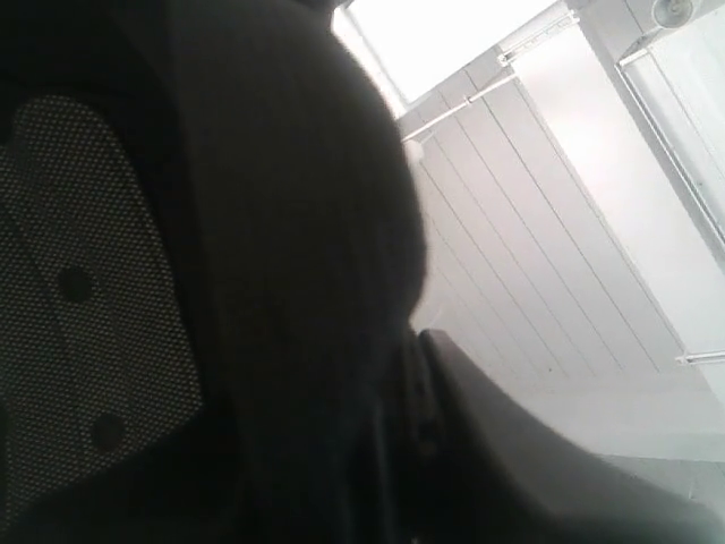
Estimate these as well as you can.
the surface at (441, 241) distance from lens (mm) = 5925
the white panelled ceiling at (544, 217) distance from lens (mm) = 4829
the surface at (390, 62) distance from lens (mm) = 2977
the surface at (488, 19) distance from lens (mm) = 2662
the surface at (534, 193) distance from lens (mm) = 4774
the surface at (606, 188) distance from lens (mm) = 2869
